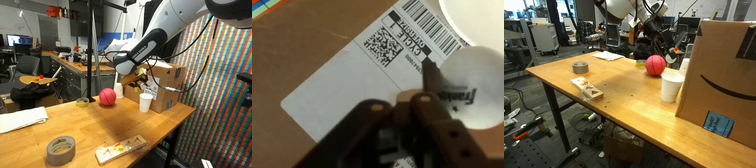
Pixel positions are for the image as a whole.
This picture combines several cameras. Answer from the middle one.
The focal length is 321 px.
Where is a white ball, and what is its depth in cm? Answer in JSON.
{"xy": [486, 77], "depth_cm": 14.1}
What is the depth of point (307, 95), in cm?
19.4
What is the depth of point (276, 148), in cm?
17.8
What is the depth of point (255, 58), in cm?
19.1
